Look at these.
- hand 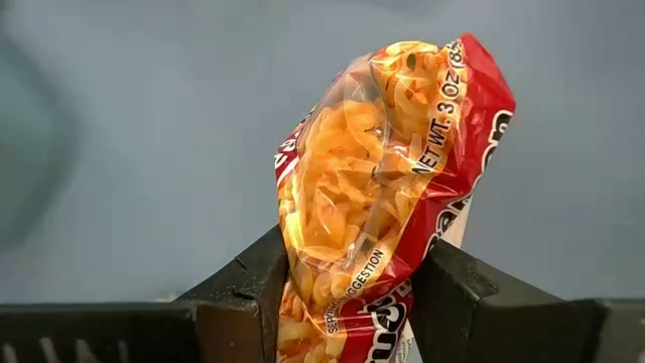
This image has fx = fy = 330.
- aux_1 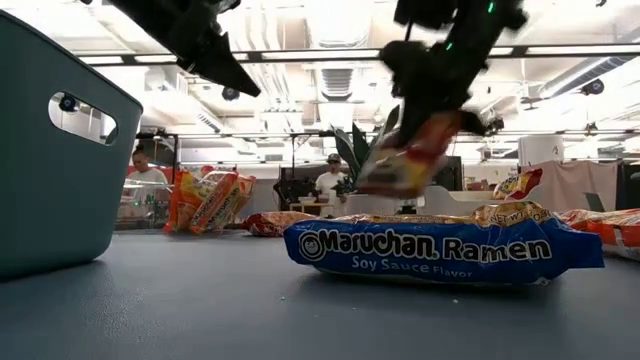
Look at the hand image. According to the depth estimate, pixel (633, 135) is 17.5 cm from the camera.
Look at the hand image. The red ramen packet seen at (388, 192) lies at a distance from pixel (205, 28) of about 27.1 cm.
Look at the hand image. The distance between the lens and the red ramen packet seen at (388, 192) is 7.3 cm.
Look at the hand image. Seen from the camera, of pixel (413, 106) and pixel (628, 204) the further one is pixel (628, 204).
